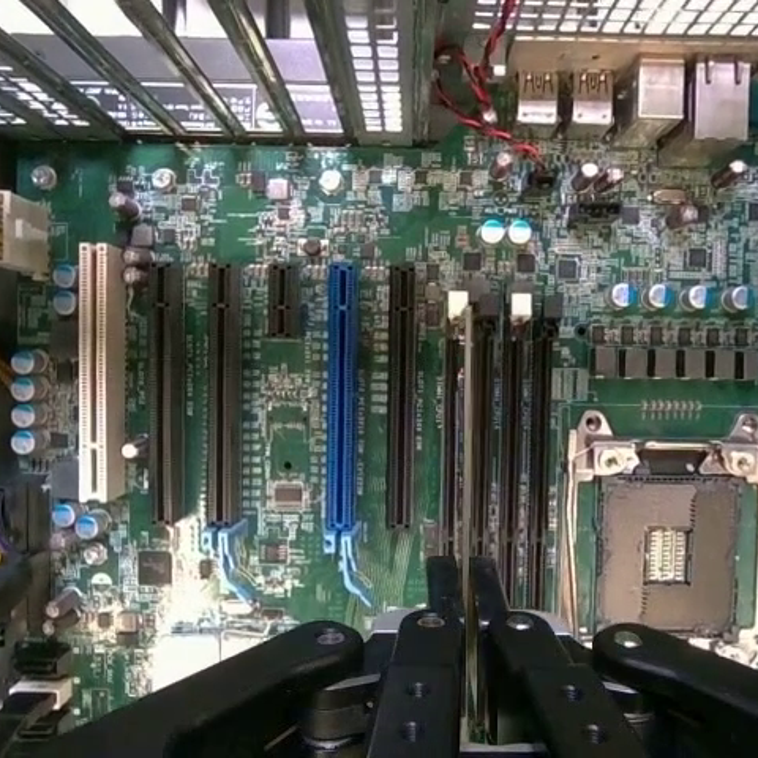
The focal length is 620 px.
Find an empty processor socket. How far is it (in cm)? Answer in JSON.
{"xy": [670, 536], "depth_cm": 21.9}
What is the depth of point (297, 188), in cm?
21.7
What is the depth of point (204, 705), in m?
0.08
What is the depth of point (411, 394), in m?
0.21
